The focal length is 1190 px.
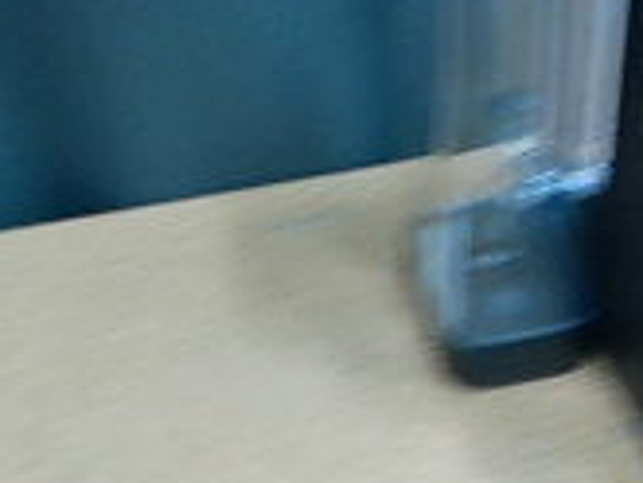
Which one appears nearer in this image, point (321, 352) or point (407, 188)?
point (321, 352)

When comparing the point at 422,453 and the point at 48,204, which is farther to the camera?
the point at 48,204

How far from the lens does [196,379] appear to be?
621 millimetres

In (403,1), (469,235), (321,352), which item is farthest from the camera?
(403,1)

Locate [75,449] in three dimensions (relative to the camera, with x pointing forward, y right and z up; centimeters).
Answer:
(58.8, -12.0, -10.2)

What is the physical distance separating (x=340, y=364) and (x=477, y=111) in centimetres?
17.9

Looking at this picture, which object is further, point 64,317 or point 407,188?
point 407,188

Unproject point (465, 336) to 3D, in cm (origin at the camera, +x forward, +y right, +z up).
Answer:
(58.1, 7.0, -4.7)

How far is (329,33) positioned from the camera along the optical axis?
0.71m

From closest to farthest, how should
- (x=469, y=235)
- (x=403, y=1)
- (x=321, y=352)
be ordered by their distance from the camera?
(x=469, y=235)
(x=321, y=352)
(x=403, y=1)

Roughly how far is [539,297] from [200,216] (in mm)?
246

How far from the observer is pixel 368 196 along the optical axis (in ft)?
2.42

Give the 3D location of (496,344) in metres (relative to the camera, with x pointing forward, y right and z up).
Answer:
(0.582, 0.086, -0.050)

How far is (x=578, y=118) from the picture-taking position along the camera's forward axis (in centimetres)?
46.1

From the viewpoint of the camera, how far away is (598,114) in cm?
46.2

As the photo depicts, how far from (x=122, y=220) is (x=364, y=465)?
256 millimetres

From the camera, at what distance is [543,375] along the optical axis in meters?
0.60

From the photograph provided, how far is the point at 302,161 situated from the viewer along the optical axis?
0.76m

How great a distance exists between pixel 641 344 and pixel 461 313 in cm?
8.5

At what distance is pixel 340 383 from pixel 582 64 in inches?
9.14

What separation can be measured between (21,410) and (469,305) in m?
0.23

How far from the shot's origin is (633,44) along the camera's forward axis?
49.3 centimetres

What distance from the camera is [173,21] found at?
0.69 m
